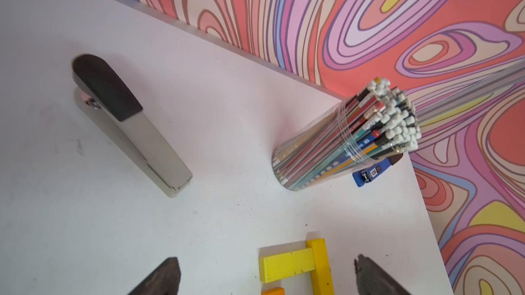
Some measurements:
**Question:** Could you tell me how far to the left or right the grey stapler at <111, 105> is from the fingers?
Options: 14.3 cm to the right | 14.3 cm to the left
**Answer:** 14.3 cm to the left

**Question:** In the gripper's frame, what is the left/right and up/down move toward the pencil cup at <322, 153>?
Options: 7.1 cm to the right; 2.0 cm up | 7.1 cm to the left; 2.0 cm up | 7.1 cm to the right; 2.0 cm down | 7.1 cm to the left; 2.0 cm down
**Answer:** 7.1 cm to the right; 2.0 cm down

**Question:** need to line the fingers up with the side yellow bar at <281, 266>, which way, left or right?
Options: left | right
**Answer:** right

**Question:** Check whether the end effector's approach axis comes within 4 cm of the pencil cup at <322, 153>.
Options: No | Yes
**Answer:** No

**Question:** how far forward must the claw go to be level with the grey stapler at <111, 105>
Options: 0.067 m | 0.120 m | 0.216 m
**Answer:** 0.120 m

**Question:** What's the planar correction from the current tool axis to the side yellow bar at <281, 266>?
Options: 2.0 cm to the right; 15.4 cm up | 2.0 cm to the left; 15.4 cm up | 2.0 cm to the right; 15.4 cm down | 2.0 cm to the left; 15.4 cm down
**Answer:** 2.0 cm to the right; 15.4 cm down

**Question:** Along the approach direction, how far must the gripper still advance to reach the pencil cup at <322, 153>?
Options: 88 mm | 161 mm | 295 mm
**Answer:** 161 mm

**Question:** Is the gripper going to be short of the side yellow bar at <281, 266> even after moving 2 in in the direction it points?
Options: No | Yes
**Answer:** Yes

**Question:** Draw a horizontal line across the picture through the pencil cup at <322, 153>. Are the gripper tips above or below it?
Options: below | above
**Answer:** below

